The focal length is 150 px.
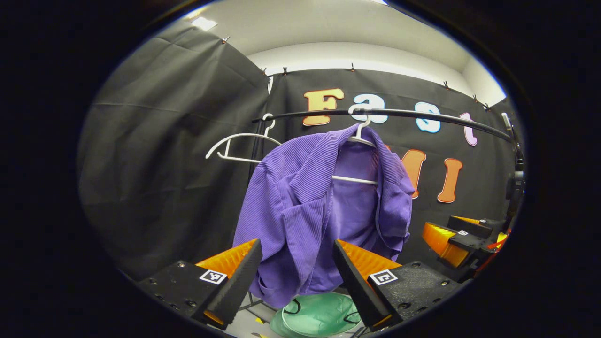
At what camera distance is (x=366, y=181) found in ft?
1.02

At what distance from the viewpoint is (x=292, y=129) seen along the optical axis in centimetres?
91.7

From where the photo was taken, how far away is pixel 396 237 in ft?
0.99

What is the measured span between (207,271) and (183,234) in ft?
2.42

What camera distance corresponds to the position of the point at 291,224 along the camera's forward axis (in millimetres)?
234

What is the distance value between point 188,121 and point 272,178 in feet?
1.77

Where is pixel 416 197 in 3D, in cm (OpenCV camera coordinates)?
(64.2, 16.2, 63.9)

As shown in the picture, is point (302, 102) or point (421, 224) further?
point (302, 102)

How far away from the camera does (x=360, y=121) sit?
2.489 feet

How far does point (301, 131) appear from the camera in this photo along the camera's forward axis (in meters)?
0.89

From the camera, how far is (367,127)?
0.30m

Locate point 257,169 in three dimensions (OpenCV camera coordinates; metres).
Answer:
(-0.076, -0.004, 0.259)

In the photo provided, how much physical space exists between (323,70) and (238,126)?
764 millimetres

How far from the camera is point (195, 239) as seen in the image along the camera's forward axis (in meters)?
0.57

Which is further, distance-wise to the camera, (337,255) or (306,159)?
(306,159)

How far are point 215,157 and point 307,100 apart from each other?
27.19 inches

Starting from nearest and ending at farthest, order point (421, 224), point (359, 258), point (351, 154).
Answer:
point (359, 258) < point (351, 154) < point (421, 224)

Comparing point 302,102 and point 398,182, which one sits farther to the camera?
point 302,102

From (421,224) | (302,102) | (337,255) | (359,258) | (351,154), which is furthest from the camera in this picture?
(302,102)

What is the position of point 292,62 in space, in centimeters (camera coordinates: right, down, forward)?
(-6.6, -106.6, 95.8)

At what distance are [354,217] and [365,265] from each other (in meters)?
0.26

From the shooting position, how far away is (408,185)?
0.923ft

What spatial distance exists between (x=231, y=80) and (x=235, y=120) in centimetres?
28.7
